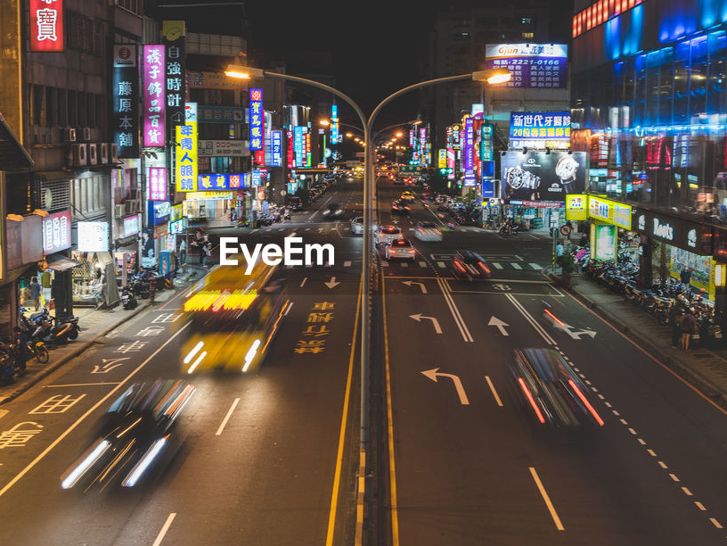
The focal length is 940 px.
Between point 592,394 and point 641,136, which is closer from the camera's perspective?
point 592,394

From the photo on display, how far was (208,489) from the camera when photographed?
1902 cm

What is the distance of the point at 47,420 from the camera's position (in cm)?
2460

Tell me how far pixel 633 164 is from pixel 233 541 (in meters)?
37.6

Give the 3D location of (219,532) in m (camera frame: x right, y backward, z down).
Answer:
(-2.54, -16.76, 4.56)

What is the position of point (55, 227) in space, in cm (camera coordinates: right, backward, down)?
(-1098, -3365, -161)

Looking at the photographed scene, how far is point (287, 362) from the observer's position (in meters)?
31.5

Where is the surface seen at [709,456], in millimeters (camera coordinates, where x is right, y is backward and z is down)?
(7738, -21217, 4090)

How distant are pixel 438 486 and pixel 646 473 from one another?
4.51 metres

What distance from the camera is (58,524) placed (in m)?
17.2

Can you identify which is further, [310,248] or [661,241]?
[310,248]

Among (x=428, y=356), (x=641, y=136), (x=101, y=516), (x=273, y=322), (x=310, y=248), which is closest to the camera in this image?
(x=101, y=516)

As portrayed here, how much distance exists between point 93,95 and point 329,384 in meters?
22.1

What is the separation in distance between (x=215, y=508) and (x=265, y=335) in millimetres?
18594

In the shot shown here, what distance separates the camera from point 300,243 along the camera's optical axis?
244 ft

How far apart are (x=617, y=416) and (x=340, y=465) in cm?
814

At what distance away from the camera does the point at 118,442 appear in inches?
878

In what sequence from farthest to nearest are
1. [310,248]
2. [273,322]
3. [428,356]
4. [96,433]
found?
[310,248]
[273,322]
[428,356]
[96,433]

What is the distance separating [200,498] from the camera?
60.7ft

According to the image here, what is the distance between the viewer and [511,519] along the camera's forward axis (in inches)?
679

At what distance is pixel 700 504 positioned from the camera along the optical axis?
18050 millimetres

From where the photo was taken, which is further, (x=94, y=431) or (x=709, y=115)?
(x=709, y=115)

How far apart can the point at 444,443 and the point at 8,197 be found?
18.3 metres
